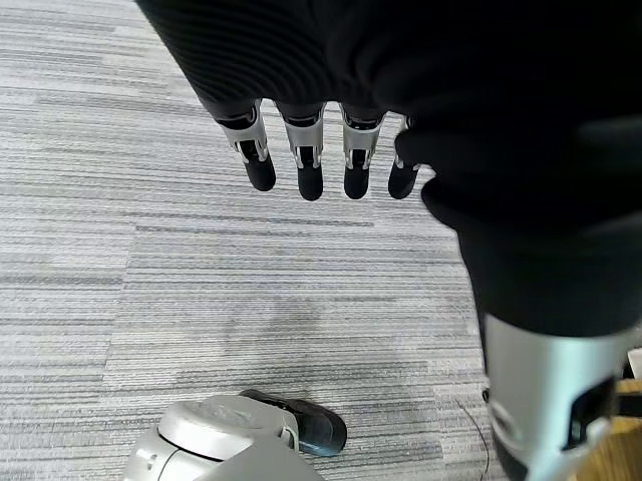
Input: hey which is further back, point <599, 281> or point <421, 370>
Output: point <421, 370>
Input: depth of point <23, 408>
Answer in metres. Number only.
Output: 0.439
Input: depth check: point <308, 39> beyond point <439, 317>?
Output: No.
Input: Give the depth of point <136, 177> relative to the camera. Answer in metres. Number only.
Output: 0.592
